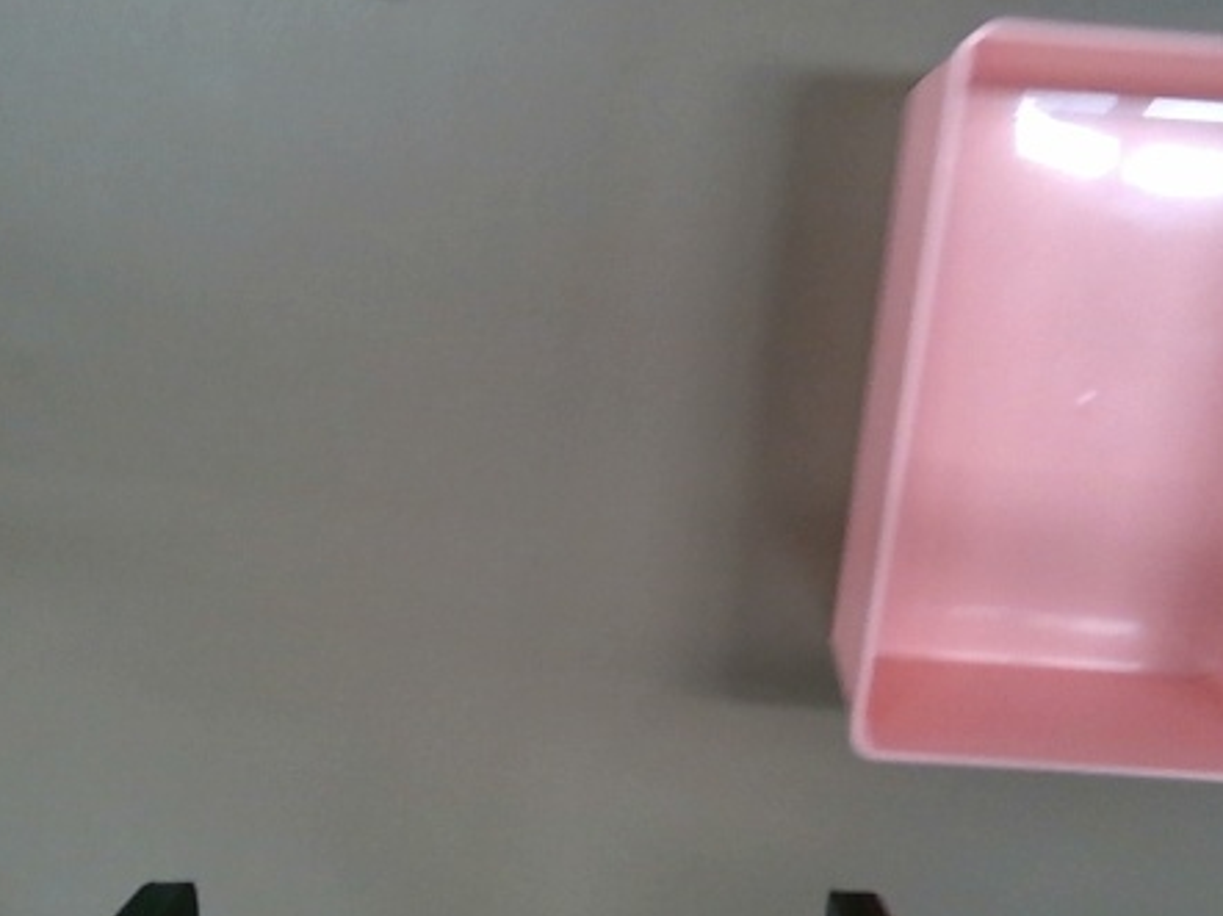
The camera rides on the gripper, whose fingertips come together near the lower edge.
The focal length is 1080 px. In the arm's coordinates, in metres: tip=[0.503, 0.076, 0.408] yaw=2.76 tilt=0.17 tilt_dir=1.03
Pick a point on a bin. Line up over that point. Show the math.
Bin: pixel (892, 488)
Going straight down, the gripper lands at: (586, 412)
Error right in the picture ≈ 0.138 m
Error up in the picture ≈ -0.019 m
Picture right, in the arm's axes = (cos(yaw), sin(yaw)) = (cos(2.76), sin(2.76)) = (-0.928, 0.372)
Picture up, in the arm's axes = (-sin(yaw), cos(yaw)) = (-0.372, -0.928)
Move = error right * picture right + error up * picture up = 0.138 * (-0.928, 0.372) + (-0.019) * (-0.372, -0.928) = (-0.121, 0.069) m
New position = tip + move = (0.503, 0.076) + (-0.121, 0.069) = (0.382, 0.145) m
Distance to move = sqrt((-0.121)^2 + 0.069^2) = 0.139 m
Lined up to begin with (within 0.02 m)? 0.139 >= 0.02, so no
